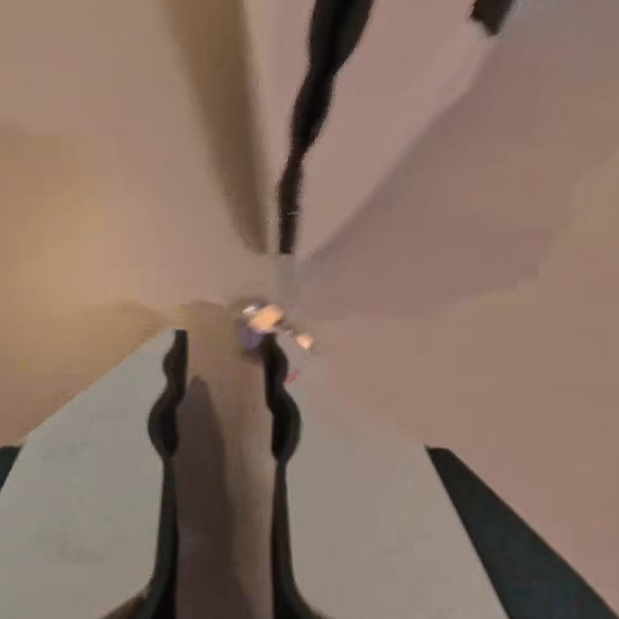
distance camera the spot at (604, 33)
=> ~9.4 inches
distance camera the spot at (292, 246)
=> ~6.5 inches
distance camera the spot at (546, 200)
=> ~8.3 inches
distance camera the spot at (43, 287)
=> ~6.6 inches
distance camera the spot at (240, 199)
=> ~7.5 inches
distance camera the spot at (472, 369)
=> ~7.3 inches
